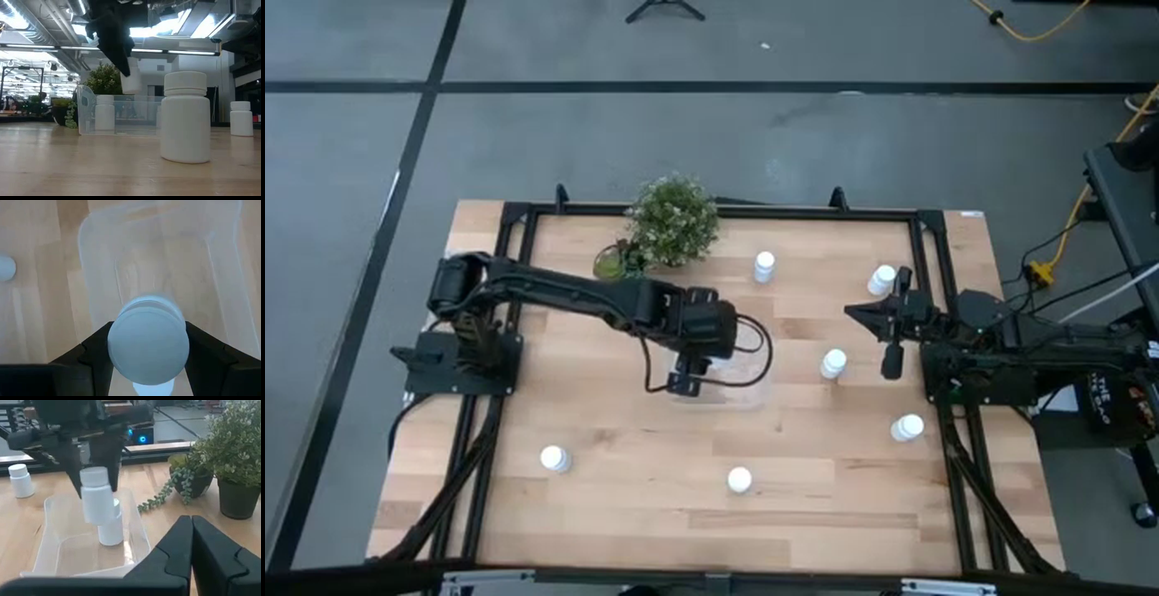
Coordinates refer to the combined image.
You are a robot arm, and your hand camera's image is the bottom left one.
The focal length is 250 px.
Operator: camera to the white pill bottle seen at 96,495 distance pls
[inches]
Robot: It's roughly 12.4 inches from the lens.
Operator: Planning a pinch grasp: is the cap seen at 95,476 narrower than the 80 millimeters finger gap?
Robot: yes
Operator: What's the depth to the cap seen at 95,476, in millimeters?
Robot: 309 millimeters, roughly.
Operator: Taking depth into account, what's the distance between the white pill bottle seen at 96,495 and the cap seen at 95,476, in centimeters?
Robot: I'd say 2.5 centimeters.
